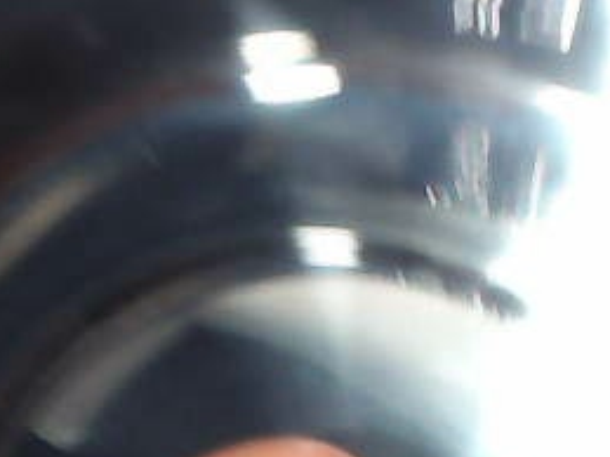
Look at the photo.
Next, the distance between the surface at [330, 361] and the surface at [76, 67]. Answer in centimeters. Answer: approximately 6.5 centimeters
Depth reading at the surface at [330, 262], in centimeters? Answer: approximately 18.7 centimeters
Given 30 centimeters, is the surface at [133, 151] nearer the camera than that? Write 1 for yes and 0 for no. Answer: 1
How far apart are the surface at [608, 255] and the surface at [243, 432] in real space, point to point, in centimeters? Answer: approximately 6.4 centimeters
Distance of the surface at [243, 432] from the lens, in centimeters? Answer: approximately 17.9 centimeters
